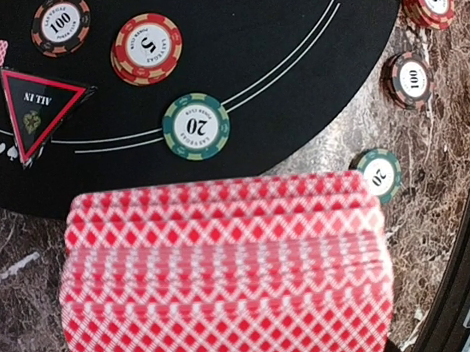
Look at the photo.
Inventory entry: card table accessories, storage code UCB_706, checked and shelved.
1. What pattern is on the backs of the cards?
A red and white diamond lattice
2. the depth at the red chip seen at (147, 48), in m?
Approximately 0.194 m.
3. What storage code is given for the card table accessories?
UCB_706
4. width of the green chip seen at (196, 125), in m?
Approximately 0.040 m.
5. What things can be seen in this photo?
Playing cards, poker chips, a triangular marker and a dark mat on a marbled surface are in view.
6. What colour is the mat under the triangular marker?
Black
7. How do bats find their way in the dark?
Many bats make high-pitched calls and listen for the echoes.
